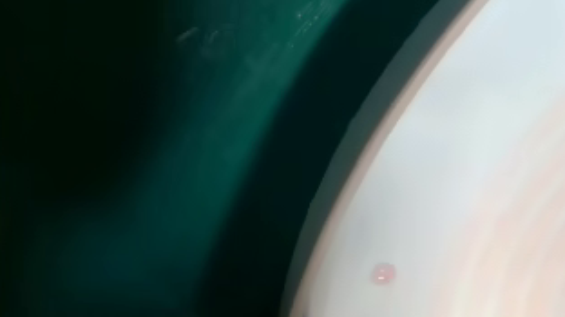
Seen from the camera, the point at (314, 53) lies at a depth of 0.081 m.
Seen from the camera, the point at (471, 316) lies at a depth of 0.107 m.
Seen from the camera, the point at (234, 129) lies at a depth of 0.082 m.
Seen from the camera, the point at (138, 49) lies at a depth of 0.075 m.
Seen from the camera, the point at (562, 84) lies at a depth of 0.095 m.
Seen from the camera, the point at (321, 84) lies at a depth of 0.083 m.
